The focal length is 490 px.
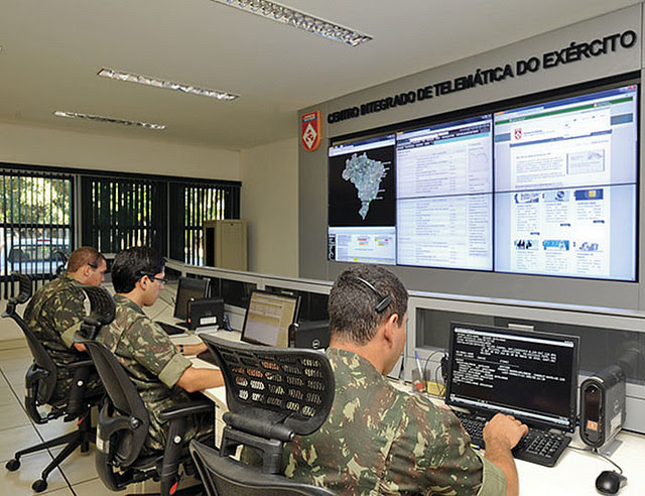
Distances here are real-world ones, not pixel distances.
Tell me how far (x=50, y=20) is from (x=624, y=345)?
3744 millimetres

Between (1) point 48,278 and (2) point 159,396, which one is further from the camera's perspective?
(1) point 48,278

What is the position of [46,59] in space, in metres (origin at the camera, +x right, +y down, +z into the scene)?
(-2.25, -1.54, 4.01)

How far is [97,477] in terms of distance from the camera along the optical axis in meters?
2.82

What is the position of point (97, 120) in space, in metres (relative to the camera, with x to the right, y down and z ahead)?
(-2.79, -1.58, 6.09)

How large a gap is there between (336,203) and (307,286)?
2.54 metres

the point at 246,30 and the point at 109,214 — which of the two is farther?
the point at 109,214

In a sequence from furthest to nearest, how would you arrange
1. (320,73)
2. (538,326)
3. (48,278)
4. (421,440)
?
(48,278) → (320,73) → (538,326) → (421,440)

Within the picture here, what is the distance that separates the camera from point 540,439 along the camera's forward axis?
159 centimetres

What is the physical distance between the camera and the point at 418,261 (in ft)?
14.4

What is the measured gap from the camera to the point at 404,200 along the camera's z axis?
4469 mm

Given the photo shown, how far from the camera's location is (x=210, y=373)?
2076 mm

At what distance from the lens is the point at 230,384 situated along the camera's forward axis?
3.51 feet

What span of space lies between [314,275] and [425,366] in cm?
338

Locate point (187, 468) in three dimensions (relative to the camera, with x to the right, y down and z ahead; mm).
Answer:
(-587, 961, 2141)

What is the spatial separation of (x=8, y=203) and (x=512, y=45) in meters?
6.05

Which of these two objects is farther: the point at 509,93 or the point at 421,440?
the point at 509,93

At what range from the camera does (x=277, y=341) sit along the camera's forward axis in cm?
281

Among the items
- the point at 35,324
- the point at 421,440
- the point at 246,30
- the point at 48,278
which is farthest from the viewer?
the point at 48,278

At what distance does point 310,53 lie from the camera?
3.89 metres

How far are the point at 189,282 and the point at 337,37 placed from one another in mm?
2176

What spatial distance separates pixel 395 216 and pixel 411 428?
11.9 ft

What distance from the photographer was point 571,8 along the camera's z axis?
306 cm
